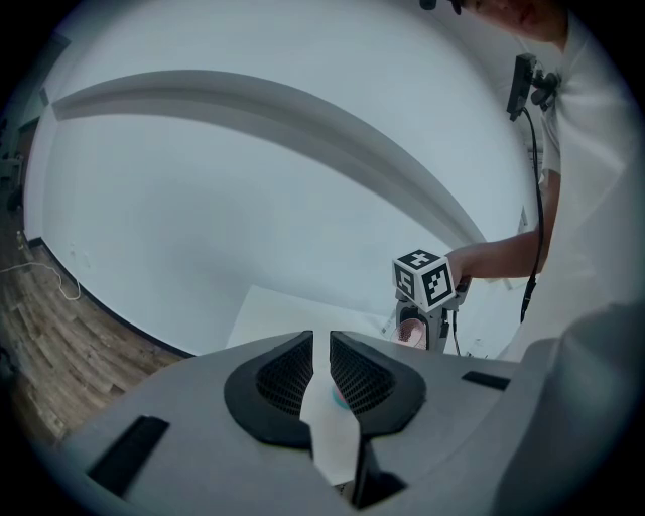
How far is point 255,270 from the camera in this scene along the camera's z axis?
0.638 metres

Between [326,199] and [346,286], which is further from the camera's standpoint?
[346,286]

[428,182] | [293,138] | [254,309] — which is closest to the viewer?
[254,309]

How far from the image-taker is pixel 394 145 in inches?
18.63

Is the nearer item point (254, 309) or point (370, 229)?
point (254, 309)

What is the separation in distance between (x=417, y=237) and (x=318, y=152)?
2.196ft

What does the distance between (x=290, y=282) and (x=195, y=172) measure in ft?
2.125

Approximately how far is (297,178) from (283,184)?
0.063m

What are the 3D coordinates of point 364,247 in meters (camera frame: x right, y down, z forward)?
(0.194, -0.053, 0.717)

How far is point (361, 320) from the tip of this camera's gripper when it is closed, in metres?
0.646

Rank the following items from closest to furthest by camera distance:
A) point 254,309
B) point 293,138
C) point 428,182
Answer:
point 254,309 < point 293,138 < point 428,182

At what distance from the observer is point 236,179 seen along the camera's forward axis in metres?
0.526

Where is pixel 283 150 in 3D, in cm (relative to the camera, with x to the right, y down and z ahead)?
(-16.3, -43.8, 53.2)

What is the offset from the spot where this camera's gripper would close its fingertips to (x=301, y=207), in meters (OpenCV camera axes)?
(-0.100, -0.267, 0.500)

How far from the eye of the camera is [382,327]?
69.1 centimetres

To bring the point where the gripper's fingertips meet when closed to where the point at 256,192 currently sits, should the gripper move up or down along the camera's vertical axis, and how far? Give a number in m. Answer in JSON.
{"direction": "up", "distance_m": 0.318}

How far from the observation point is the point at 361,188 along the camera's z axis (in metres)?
0.639

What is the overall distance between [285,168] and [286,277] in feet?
1.535

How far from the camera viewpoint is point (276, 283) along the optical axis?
674 mm

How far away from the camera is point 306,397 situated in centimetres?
25.8

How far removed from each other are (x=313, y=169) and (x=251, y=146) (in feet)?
0.910

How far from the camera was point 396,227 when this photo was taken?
0.725 meters

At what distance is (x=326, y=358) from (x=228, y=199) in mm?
678

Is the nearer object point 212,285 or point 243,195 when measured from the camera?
point 243,195

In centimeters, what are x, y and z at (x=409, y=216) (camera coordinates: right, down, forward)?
(45.1, -22.3, 72.5)

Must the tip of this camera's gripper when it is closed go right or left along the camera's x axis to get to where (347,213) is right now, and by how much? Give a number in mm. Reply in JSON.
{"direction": "right", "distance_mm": 95}

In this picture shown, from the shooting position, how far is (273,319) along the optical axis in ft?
1.514
